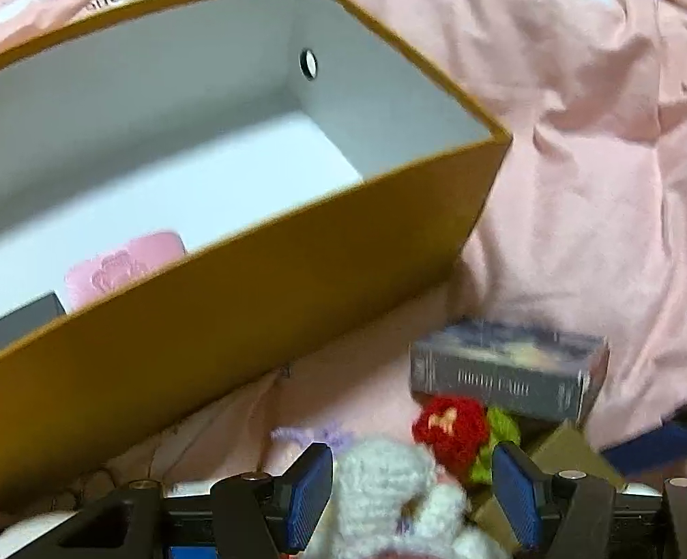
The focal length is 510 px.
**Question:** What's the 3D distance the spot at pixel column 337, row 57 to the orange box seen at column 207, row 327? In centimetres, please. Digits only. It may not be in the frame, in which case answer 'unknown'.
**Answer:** 21.5

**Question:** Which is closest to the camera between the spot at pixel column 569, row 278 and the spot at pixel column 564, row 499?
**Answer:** spot at pixel column 564, row 499

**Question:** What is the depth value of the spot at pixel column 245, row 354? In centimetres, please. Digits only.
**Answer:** 23.3

